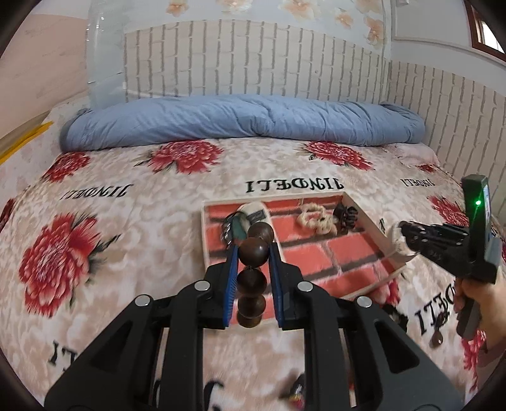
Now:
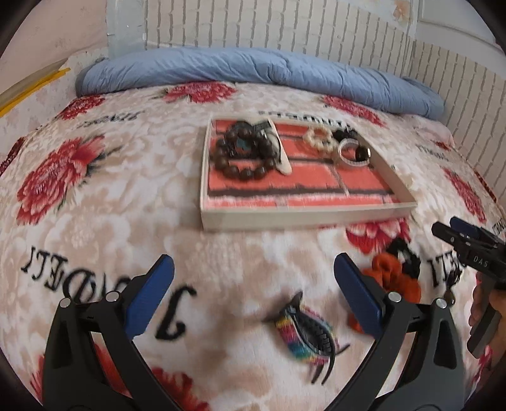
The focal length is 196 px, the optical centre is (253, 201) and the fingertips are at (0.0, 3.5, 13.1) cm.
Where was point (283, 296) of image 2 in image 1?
[292, 376]
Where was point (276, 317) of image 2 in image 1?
[287, 394]
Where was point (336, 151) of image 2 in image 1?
[328, 227]
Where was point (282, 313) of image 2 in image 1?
[292, 391]
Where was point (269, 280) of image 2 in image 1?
[279, 367]
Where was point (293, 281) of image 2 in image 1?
[298, 363]
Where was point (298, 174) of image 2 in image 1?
[293, 262]
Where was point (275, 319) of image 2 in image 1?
[287, 395]
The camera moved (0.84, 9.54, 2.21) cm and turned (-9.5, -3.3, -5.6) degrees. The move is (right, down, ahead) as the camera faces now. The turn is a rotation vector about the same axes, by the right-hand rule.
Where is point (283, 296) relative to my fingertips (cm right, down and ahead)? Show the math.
Match in image 1: (292, 376)
Lens distortion: too large to triangulate
Depth by eye ≈ 16.9 cm
Right of the camera ≈ 2.9 cm
Down from the camera ≈ 9.0 cm
Offset = (right, down, depth) - fingertips = (2.9, 9.0, 16.9) - (0.0, 3.5, 13.1) = (2.9, 5.5, 3.8) cm
Is that point where the fingertips would close? no
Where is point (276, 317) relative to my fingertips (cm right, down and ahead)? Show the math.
Match in image 1: (287, 394)
Lens distortion: too large to triangulate
Depth by eye ≈ 14.2 cm
Right of the camera ≈ 1.9 cm
Down from the camera ≈ 9.7 cm
Offset = (right, down, depth) - fingertips = (1.9, 9.7, 14.2) - (0.0, 3.5, 13.1) = (1.9, 6.2, 1.1) cm
Is that point where the fingertips would close? no
